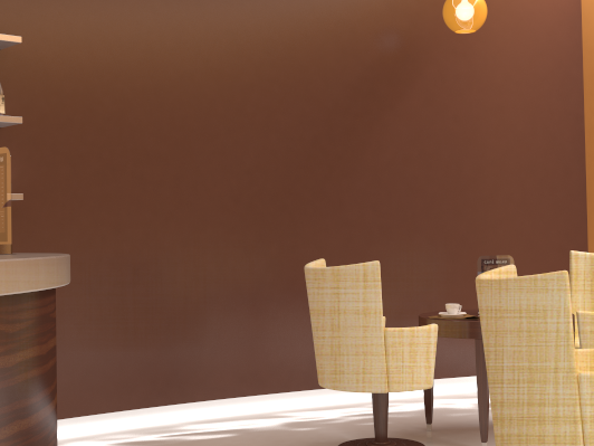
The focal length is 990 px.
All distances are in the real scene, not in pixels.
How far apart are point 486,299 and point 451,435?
228 centimetres

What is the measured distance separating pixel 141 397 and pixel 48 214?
1276 mm

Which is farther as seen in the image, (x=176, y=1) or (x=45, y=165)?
(x=176, y=1)

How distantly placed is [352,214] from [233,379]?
141 cm

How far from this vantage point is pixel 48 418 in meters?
3.23

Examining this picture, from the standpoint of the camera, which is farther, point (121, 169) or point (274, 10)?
point (274, 10)

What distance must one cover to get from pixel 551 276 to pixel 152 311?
3.41 m

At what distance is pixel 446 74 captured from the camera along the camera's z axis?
720 centimetres

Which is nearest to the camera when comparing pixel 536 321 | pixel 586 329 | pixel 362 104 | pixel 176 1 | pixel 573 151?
pixel 536 321

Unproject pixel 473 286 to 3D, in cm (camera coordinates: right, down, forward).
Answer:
(130, 47, 725)

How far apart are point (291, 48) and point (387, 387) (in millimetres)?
2688

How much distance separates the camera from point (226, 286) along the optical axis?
6474 mm

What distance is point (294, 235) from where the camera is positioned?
22.0 ft

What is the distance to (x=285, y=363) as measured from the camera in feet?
21.9

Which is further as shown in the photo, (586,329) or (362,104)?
(362,104)

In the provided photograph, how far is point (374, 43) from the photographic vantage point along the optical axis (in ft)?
23.0

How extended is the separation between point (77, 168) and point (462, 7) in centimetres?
270

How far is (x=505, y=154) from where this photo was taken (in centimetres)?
735

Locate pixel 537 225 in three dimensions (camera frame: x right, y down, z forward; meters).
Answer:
(1.81, 0.02, 7.43)

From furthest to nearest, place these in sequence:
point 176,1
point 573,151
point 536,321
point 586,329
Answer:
point 573,151 → point 176,1 → point 586,329 → point 536,321

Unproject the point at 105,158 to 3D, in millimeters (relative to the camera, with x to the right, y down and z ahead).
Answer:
(-1167, -396, 6048)

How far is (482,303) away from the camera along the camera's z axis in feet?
11.8

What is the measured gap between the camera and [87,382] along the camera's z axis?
19.5 feet
